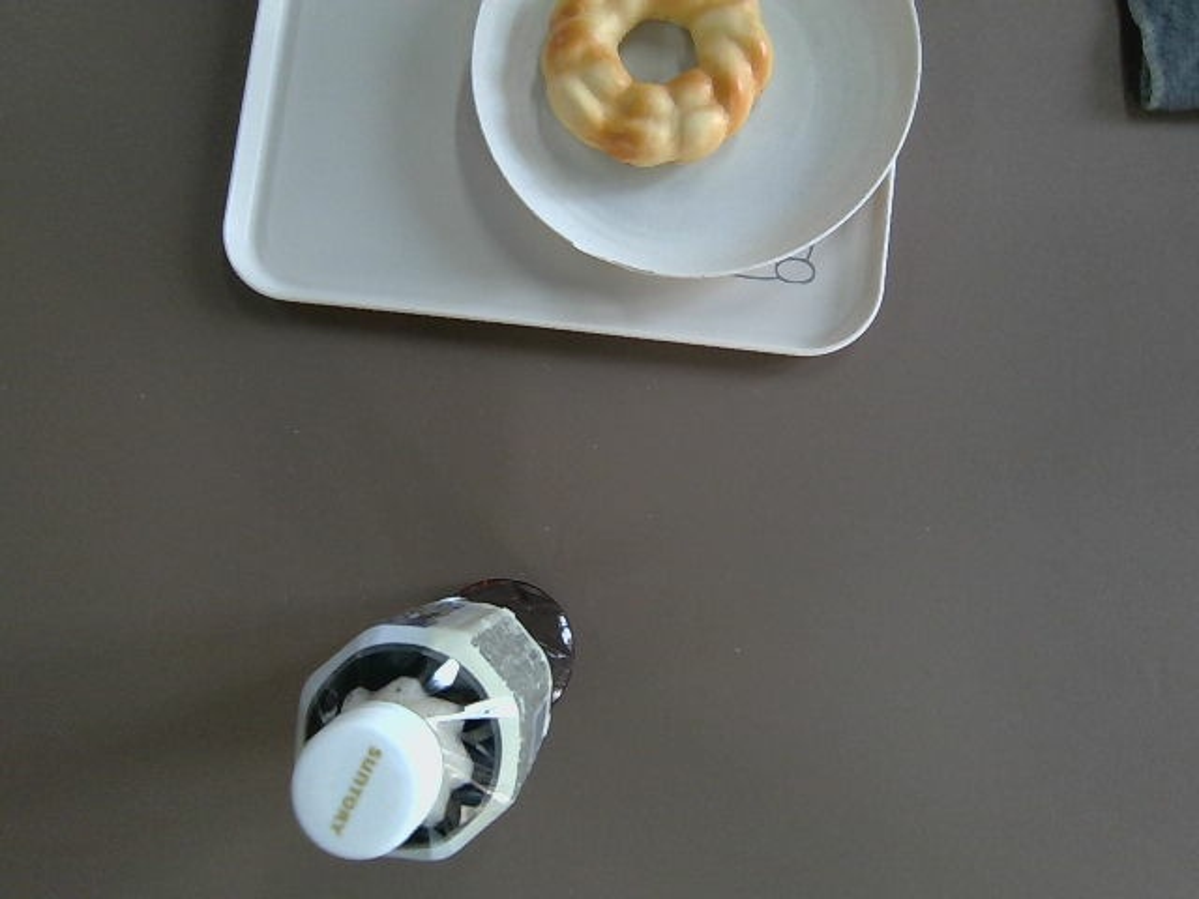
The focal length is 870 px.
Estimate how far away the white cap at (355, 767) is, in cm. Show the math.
Real size ≈ 2.9 cm
Edges: (319, 731), (414, 826)
Size in the image = √((414 − 319)² + (826 − 731)²) = 134 px
Distance = focal length × real size ÷ size in the image = 870 × 2.9 ÷ 134 = 18.8 cm
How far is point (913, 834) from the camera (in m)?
0.38
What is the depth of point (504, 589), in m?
0.38
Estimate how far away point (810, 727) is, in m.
0.39
